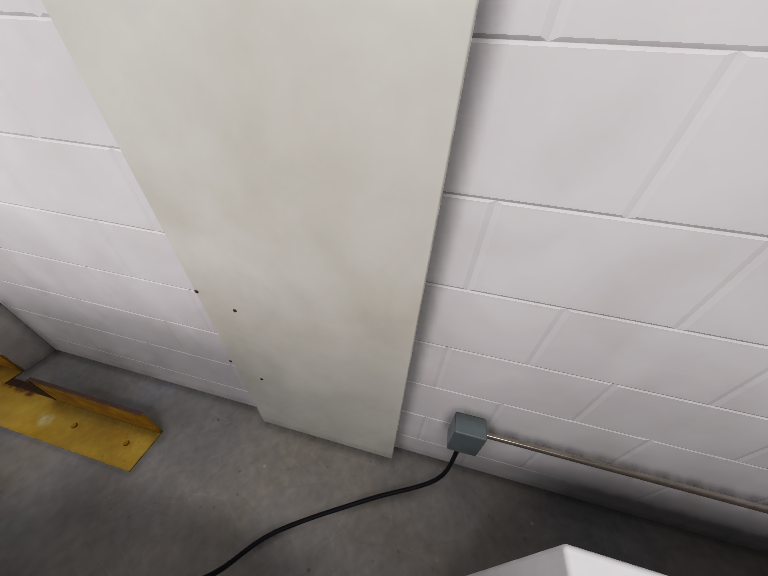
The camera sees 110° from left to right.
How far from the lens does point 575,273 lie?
0.504m

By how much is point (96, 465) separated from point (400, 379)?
4.406 ft

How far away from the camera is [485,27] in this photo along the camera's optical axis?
13.18 inches

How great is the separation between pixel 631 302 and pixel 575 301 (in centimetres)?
9.1

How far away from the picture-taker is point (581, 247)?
472 mm

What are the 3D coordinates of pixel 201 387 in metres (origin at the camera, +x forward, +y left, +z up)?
(1.328, 0.895, -0.488)

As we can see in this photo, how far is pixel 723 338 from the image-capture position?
1.691ft

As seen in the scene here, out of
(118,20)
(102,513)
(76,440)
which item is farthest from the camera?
(76,440)

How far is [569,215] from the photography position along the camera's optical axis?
44.5cm

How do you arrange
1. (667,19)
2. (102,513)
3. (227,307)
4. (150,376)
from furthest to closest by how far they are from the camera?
(150,376)
(102,513)
(227,307)
(667,19)

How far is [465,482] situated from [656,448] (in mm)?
660

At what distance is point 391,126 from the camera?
15.05 inches

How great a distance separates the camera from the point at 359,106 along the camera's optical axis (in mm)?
377

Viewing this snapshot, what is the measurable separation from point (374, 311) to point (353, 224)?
0.711ft

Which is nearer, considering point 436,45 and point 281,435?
point 436,45

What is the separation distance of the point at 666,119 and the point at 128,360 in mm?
1988

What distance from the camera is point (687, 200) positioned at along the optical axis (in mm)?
394

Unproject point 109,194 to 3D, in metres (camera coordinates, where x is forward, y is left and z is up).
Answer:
(0.666, 0.675, 0.230)

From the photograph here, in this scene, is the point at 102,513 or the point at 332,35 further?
the point at 102,513

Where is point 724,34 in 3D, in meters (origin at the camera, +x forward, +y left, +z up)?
(0.295, -0.371, 0.276)

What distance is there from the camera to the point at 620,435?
2.531 feet

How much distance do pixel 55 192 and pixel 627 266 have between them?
4.342 feet

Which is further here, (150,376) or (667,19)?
(150,376)
